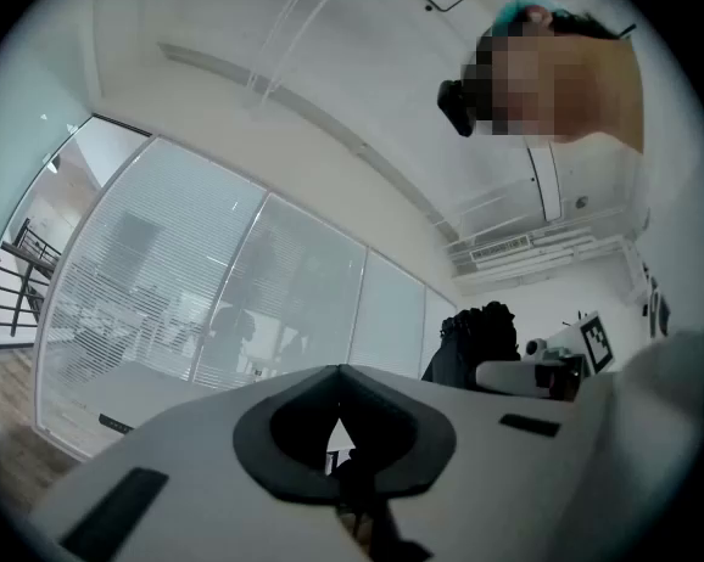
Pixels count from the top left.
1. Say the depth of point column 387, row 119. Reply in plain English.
Maybe 1.60 metres.
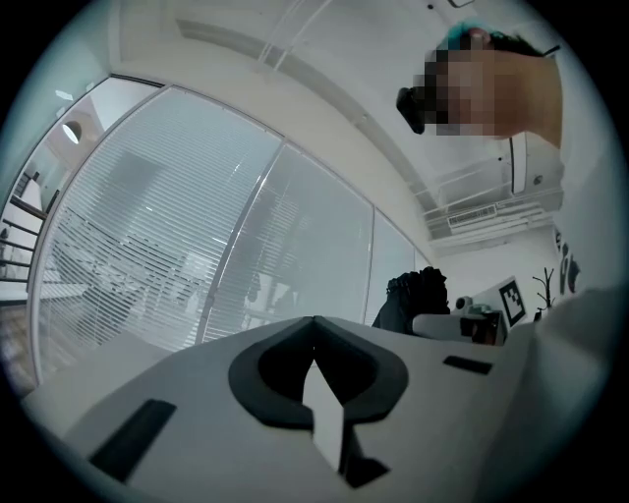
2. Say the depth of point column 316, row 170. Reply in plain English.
Maybe 1.16 metres.
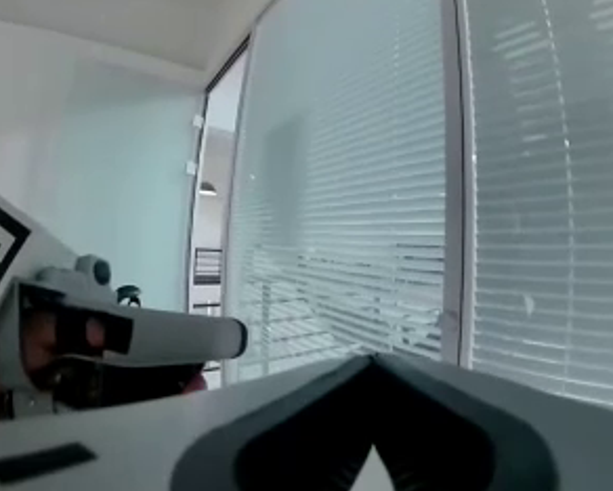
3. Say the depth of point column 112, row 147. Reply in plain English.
Maybe 2.09 metres.
